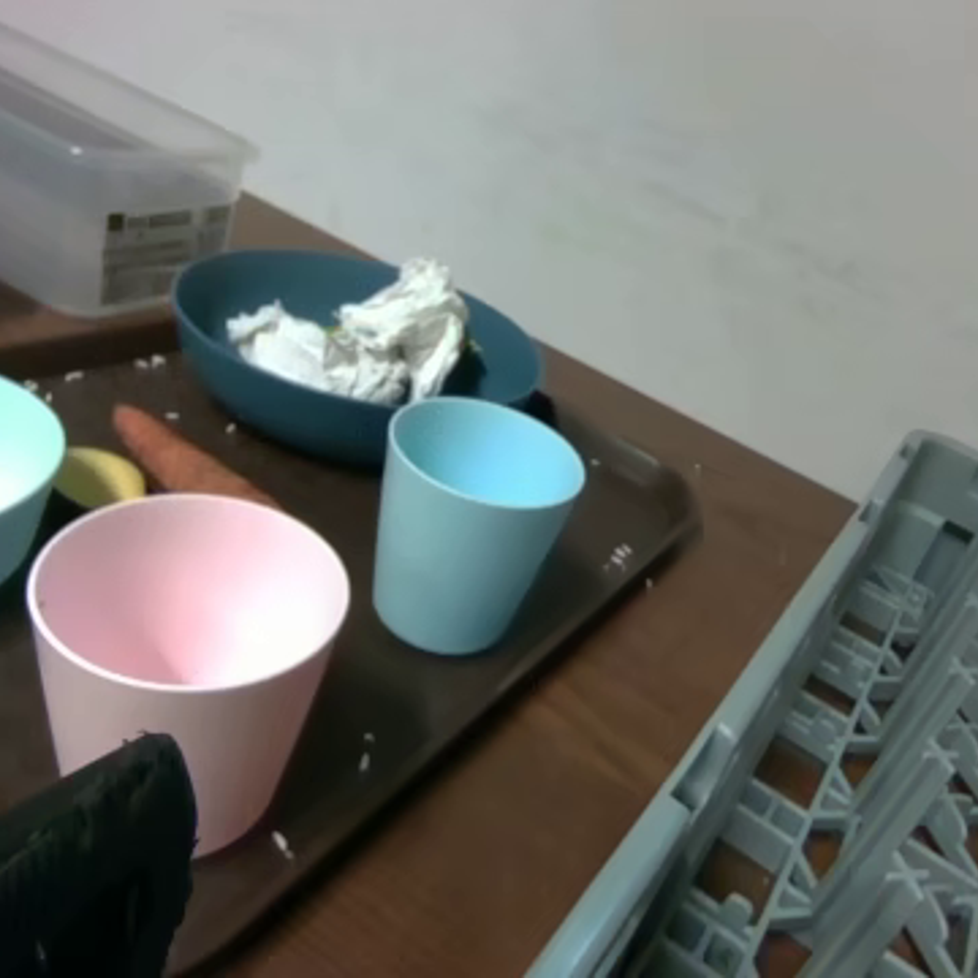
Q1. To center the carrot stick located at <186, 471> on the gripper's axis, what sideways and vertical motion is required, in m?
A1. 0.178 m to the left, 0.076 m down.

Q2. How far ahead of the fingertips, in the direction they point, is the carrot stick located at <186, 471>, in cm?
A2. 26.3 cm.

